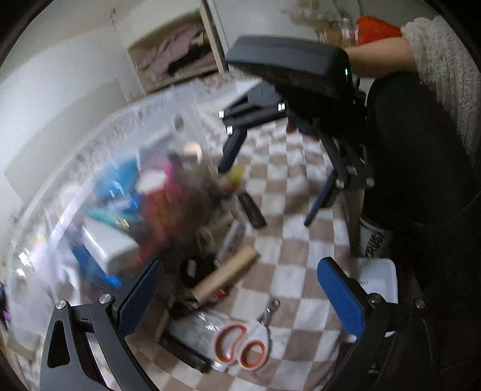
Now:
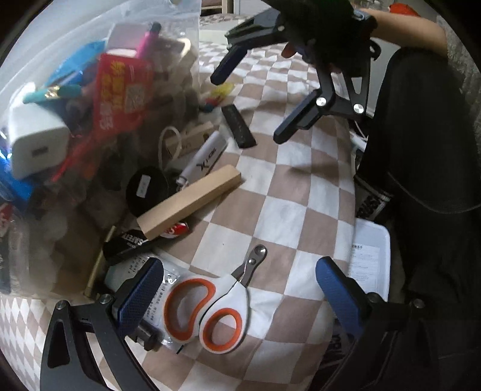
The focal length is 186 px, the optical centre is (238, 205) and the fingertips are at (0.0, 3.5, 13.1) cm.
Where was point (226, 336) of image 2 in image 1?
[255, 358]
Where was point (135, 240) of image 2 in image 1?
[192, 304]
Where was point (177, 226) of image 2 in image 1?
[218, 291]
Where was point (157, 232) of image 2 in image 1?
[205, 297]
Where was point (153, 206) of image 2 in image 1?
[201, 280]
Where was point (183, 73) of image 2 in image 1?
[202, 175]
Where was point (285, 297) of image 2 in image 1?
[294, 331]
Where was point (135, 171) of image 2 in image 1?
[182, 257]
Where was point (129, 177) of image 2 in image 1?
[180, 261]
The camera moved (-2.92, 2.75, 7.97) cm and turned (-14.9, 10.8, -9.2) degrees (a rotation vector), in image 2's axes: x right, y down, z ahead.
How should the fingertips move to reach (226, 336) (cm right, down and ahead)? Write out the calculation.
Match in image 1: (255, 358)
Lens distortion: too large to triangulate
Depth by eye ≈ 11.9 cm
Right of the camera ≈ -1.0 cm
Down from the camera ≈ 10.3 cm
Offset = (right, down, depth) - fingertips = (-1.0, 10.3, 11.9) - (0.0, 3.5, 13.1) = (-1.0, 6.8, -1.2) cm
Would closing now pinch that exact spot? no
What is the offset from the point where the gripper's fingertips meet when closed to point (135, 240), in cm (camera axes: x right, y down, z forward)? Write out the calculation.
Match in image 1: (192, 304)
Lens distortion: too large to triangulate
Depth by eye ≈ 14.4 cm
Right of the camera ≈ -9.1 cm
Down from the camera ≈ 3.0 cm
Offset = (right, down, depth) - fingertips = (-9.1, 3.0, 14.4) - (0.0, 3.5, 13.1) = (-9.1, -0.5, 1.3) cm
Would closing now pinch that exact spot? no
